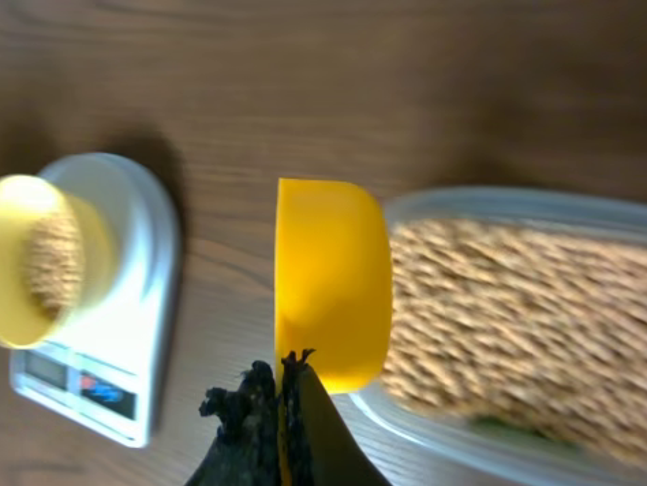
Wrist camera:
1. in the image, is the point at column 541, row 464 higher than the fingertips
no
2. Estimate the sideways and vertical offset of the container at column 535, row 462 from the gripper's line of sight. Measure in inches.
right 4, down 4
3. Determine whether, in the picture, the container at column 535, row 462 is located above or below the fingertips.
below
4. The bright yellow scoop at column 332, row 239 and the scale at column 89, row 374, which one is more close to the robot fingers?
bright yellow scoop
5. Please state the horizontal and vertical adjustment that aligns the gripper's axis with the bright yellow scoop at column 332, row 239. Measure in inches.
right 1, up 1
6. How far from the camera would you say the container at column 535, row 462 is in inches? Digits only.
7
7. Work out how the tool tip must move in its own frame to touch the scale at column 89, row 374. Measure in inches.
left 6, down 7, forward 8
